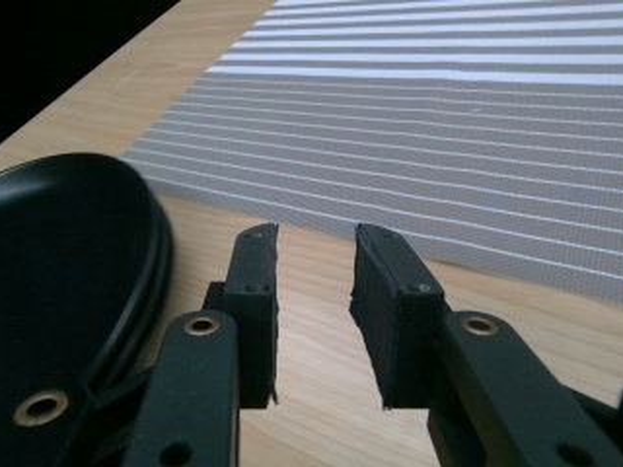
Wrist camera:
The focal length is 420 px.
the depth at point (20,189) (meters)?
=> 0.273 m
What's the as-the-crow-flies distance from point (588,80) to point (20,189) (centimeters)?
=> 36.9 cm
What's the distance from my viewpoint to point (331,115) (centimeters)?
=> 30.3 cm
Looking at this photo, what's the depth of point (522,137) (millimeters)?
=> 247 mm
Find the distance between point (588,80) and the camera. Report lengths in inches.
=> 10.4 in
